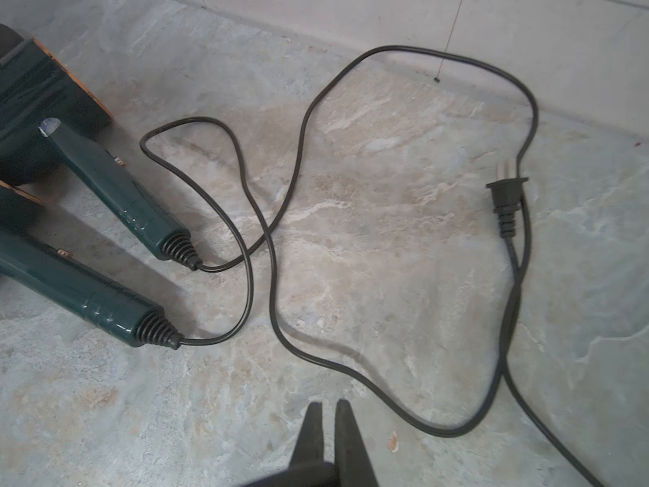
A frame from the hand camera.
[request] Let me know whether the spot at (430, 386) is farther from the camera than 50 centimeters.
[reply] No.
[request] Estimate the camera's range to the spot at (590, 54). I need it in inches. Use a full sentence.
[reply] The camera sees the spot at (590, 54) at a depth of 9.5 inches.
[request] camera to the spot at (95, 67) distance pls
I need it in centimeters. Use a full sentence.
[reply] The range from the camera to the spot at (95, 67) is 35.7 centimeters.
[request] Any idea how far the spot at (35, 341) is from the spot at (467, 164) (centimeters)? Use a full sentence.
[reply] The vector from the spot at (35, 341) to the spot at (467, 164) has a length of 41.6 centimeters.
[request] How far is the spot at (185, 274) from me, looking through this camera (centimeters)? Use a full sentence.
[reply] From the viewpoint of this photo, the spot at (185, 274) is 24.6 centimeters away.
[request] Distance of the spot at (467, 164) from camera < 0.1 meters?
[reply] No.
